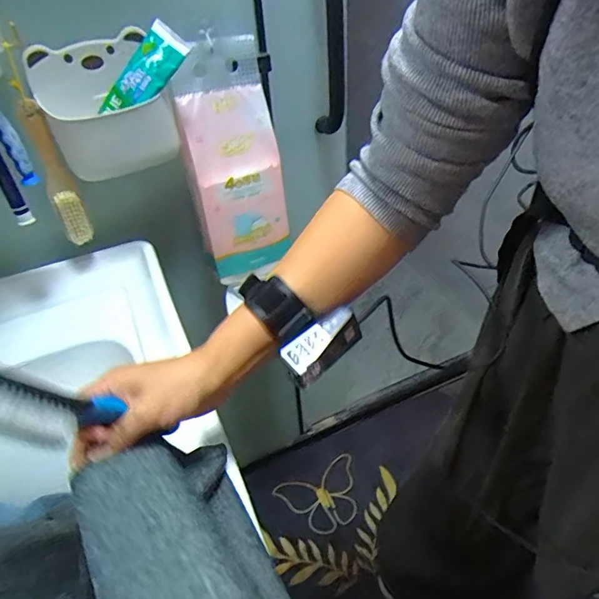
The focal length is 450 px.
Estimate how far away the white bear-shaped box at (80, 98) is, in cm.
56.9
